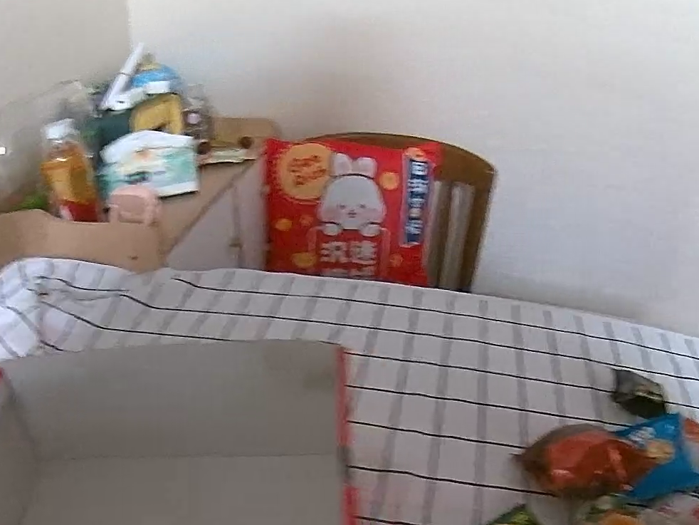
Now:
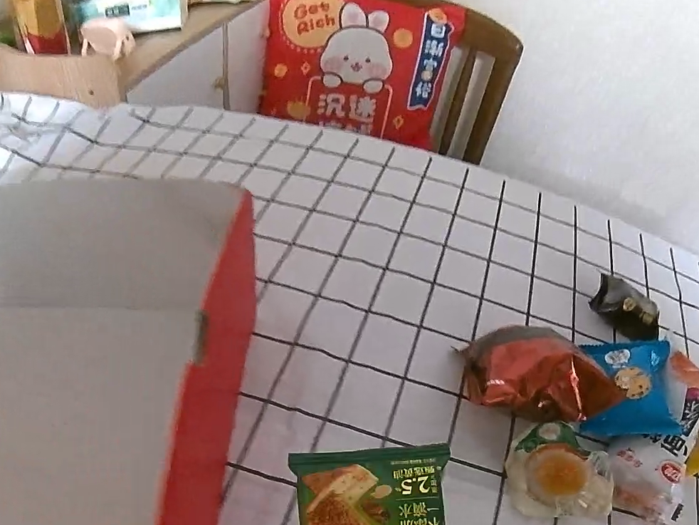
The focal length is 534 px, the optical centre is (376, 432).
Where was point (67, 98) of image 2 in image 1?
[110, 264]
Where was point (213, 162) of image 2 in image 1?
[269, 321]
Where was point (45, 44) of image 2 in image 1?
[80, 210]
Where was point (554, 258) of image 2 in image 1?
[571, 364]
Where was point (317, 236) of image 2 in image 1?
[378, 378]
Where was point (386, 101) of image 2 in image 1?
[383, 242]
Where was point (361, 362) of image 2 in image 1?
[442, 478]
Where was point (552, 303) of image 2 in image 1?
[579, 403]
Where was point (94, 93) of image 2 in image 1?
[137, 259]
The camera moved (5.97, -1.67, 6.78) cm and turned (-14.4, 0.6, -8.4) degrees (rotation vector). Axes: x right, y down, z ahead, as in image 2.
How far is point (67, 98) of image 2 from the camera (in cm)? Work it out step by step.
Same point in image 1: (110, 264)
Lens distortion: too large to triangulate
Estimated depth ≈ 46.2 cm
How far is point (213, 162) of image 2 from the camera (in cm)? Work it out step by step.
Same point in image 1: (269, 321)
Lens distortion: too large to triangulate
Estimated depth ≈ 43.5 cm
